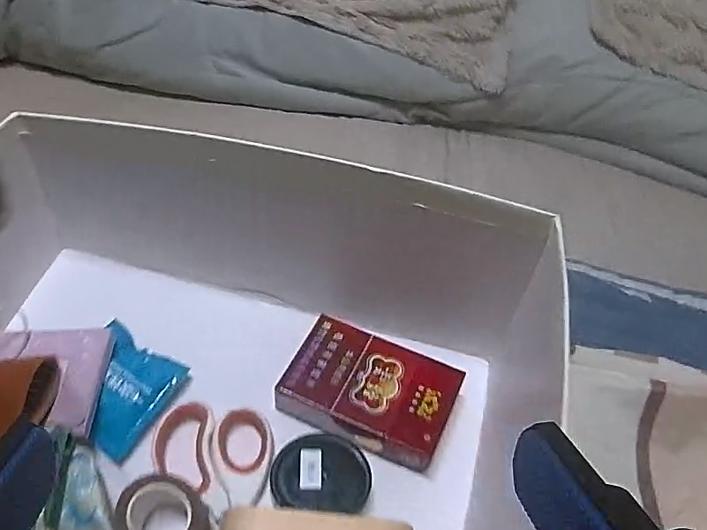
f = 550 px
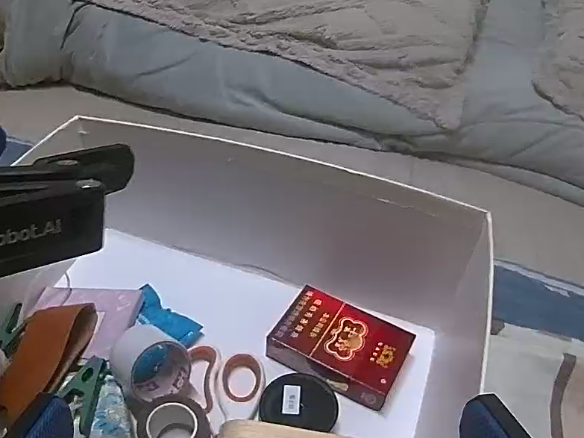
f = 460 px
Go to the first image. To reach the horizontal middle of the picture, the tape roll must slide right.
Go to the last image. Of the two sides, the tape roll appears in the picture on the left.
